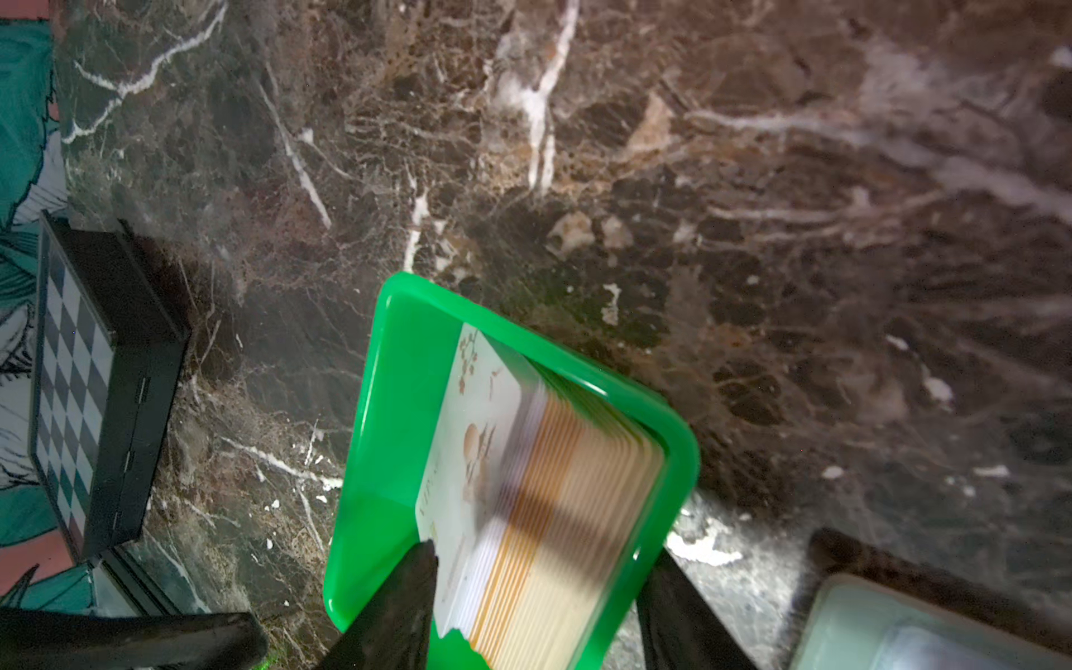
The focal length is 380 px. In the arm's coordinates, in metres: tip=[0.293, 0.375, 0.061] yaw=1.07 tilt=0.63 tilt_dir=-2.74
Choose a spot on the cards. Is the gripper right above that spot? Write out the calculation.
Cards: at (522, 464)
Going straight down, the gripper lands at: (543, 545)
Gap right in the image ~ -0.007 m
Gap up in the image ~ 0.019 m
Image right, in the arm's axes = (cos(yaw), sin(yaw)) = (cos(1.07), sin(1.07)) = (0.480, 0.877)
Image up, in the arm's axes = (-sin(yaw), cos(yaw)) = (-0.877, 0.480)
Move = gap right * image right + gap up * image up = -0.007 * (0.480, 0.877) + 0.019 * (-0.877, 0.480) = (-0.020, 0.003) m
Goal = tip + move = (0.293, 0.375) + (-0.020, 0.003) = (0.273, 0.378) m
Distance to move = sqrt((-0.020)**2 + 0.003**2) = 0.02022 m
Lined up (within 0.02 m)? 0.02022 >= 0.02, so no
